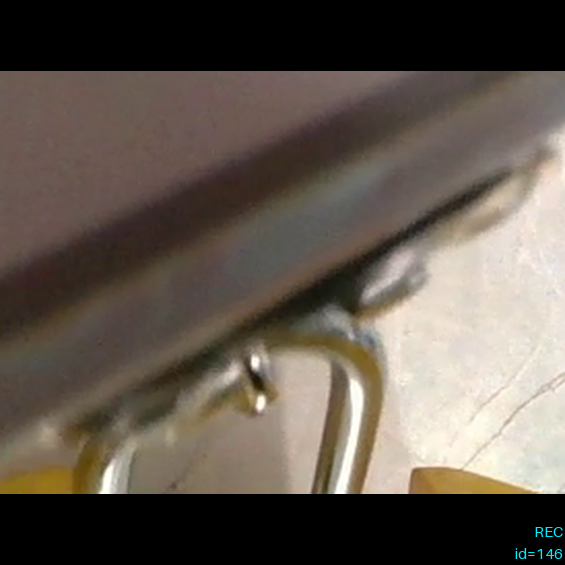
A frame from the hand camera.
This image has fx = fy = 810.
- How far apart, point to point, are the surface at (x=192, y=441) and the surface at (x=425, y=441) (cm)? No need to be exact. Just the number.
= 3
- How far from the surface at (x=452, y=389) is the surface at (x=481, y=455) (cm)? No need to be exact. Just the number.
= 1
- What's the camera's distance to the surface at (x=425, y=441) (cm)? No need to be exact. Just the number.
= 12
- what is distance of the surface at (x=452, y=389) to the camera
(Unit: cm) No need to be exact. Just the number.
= 12
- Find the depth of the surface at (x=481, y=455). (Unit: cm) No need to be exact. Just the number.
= 12
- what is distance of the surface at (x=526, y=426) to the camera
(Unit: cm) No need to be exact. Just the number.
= 13
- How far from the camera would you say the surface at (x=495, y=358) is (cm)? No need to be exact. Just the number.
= 13
